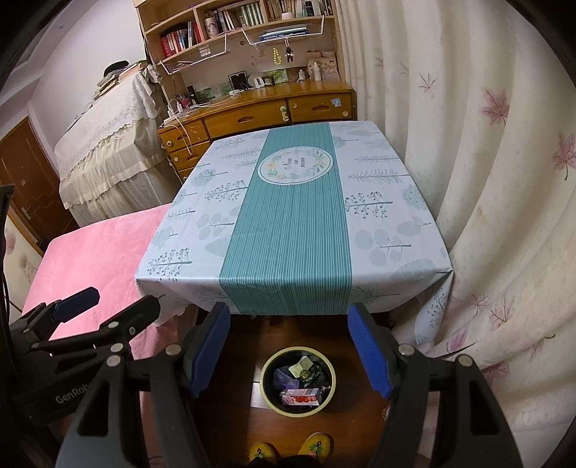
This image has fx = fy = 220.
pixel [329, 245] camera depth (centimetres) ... 37.7
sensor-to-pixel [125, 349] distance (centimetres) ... 7.2
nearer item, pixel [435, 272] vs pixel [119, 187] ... pixel [435, 272]
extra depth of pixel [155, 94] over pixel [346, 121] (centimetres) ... 30.0
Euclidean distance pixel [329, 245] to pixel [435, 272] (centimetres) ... 19.2
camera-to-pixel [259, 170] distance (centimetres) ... 57.2
